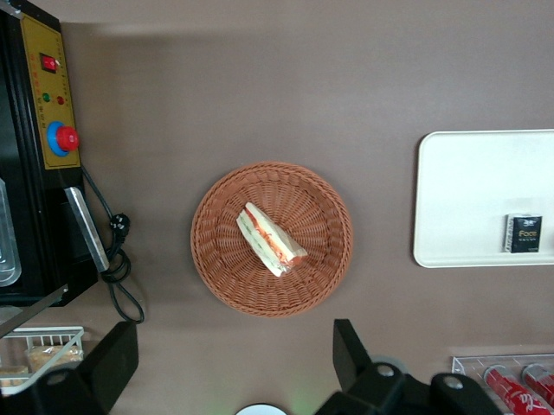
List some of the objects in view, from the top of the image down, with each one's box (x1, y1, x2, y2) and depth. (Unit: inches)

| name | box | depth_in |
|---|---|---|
| black toaster oven | [0, 0, 98, 306] | 21.1 |
| white tray | [414, 130, 554, 268] | 25.4 |
| brown wicker basket | [191, 162, 353, 317] | 25.2 |
| clear plastic bin | [0, 179, 22, 286] | 21.4 |
| wrapped sandwich | [236, 202, 307, 277] | 22.0 |
| small black box | [505, 214, 542, 253] | 25.3 |
| white wire basket | [0, 326, 84, 395] | 28.1 |
| packaged bread | [27, 345, 83, 372] | 27.3 |
| clear plastic bin | [452, 354, 554, 414] | 28.4 |
| red soda can | [484, 365, 551, 415] | 25.5 |

